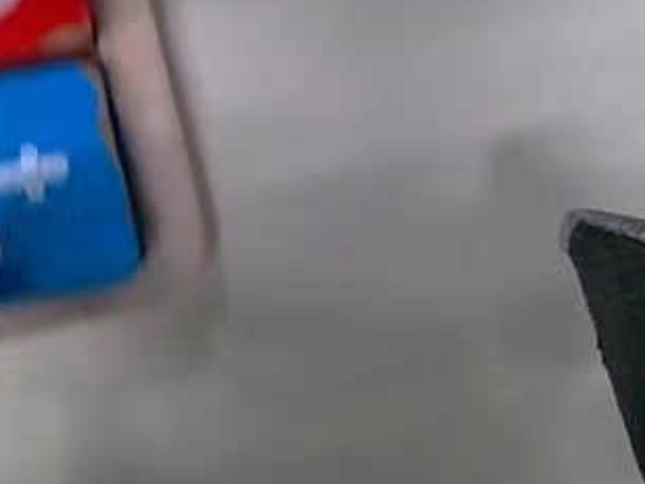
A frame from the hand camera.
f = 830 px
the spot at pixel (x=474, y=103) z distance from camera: 14.2 centimetres
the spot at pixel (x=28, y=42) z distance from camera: 11.0 centimetres
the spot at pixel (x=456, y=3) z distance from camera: 14.3 centimetres
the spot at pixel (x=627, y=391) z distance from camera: 9.8 centimetres
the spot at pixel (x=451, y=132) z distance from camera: 14.0 centimetres
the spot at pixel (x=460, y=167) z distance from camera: 14.0 centimetres
